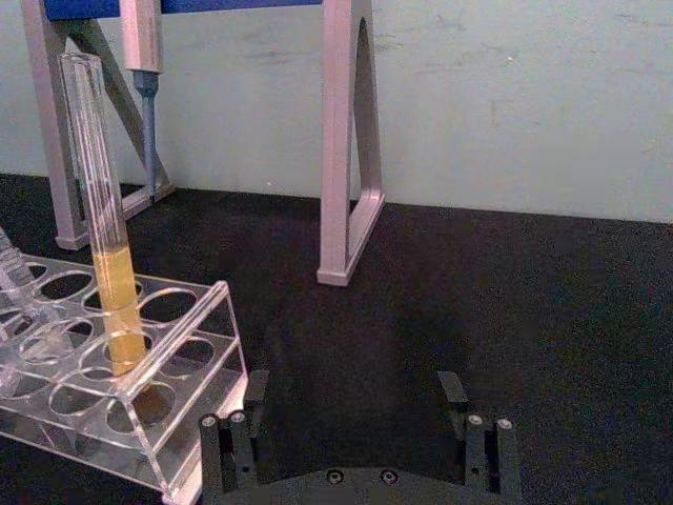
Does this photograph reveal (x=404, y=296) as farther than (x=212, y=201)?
No

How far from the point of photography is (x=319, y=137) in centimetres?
47.4

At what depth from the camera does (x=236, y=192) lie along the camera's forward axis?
525 mm

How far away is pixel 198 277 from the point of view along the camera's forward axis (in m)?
0.360

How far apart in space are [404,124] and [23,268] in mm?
352

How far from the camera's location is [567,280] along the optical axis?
0.331 metres

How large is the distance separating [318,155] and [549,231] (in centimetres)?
26.1

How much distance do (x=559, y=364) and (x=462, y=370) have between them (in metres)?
0.061

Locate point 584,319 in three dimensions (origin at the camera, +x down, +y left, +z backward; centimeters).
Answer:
(4.7, -17.6, -28.9)

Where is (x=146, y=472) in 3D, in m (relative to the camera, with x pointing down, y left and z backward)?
(0.110, 0.093, -0.204)

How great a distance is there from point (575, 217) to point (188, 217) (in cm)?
41.7

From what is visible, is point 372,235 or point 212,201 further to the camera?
point 212,201

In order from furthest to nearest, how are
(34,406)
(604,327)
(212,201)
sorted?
(212,201) > (604,327) > (34,406)

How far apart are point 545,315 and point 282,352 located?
0.188 meters

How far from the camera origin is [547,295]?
315 millimetres

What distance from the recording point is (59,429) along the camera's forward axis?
22.0 centimetres

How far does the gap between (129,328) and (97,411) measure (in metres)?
0.044

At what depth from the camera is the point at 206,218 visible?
0.463 m

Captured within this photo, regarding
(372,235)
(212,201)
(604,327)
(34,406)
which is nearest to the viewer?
(34,406)

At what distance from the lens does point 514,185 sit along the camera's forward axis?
0.435m

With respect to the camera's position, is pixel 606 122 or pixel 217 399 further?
pixel 606 122

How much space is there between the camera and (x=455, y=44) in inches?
15.24

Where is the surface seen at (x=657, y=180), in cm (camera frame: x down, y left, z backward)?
(-7.0, -31.2, -39.5)
